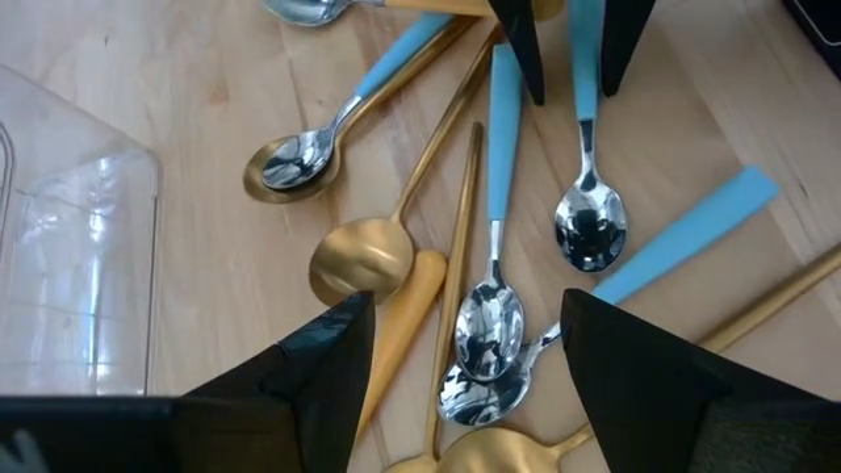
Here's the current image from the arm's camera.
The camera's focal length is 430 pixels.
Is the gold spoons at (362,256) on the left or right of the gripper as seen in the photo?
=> Confirmed: left.
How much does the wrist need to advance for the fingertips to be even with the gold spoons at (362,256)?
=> Roughly 0.086 m ahead of the tips.
